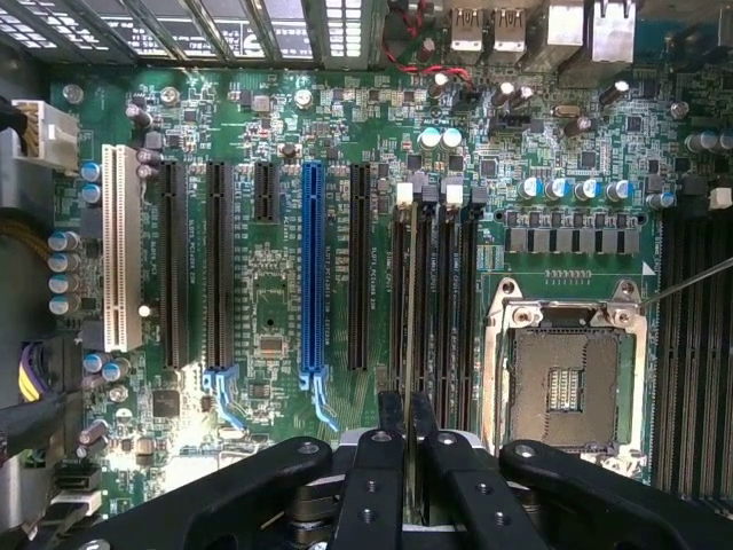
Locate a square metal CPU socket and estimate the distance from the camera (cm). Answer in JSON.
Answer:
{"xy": [564, 371], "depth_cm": 20.6}

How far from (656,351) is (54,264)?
0.886ft

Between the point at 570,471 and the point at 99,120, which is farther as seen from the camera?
the point at 99,120

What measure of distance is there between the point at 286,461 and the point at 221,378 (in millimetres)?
98

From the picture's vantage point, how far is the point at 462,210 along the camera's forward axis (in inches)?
7.76

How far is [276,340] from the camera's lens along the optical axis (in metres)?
0.200

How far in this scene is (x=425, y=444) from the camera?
0.115 meters

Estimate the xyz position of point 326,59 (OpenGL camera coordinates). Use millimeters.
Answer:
(-16, 92, -187)

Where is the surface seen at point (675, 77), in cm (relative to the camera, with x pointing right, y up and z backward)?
(14.0, 9.2, -20.2)

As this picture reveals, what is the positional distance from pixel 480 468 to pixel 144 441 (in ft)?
0.535

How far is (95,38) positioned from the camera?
0.171 m

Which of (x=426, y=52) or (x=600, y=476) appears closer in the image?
(x=600, y=476)

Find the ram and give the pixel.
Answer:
(411, 298)

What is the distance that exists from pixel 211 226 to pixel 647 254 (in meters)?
0.196

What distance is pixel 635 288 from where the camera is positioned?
0.205 metres

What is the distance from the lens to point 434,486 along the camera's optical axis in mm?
101

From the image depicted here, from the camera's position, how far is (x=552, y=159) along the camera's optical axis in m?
0.201

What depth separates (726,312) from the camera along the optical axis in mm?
206
